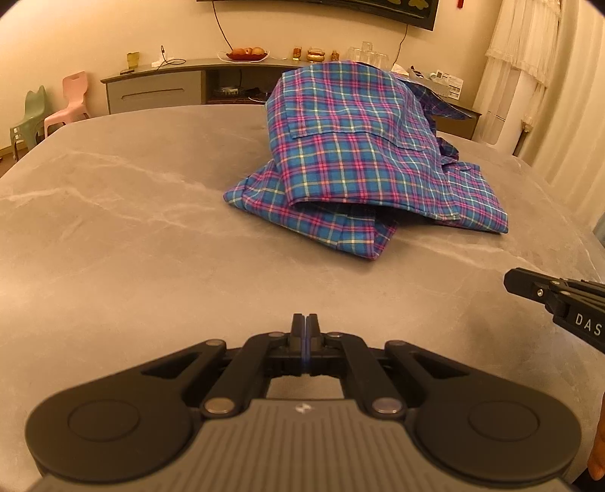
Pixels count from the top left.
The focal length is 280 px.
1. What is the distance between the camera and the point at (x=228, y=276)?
21.6 centimeters from the camera.
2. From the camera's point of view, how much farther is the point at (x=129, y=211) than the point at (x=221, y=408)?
Approximately 19.8 centimeters.
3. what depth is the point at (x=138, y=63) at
Roughly 130.1 centimeters.
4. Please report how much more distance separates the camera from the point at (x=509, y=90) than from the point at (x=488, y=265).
Depth difference is 96.7 centimeters.
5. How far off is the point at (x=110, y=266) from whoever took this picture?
That's 20.5 centimeters.
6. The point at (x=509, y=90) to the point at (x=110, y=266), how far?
It comes to 211.3 centimeters.
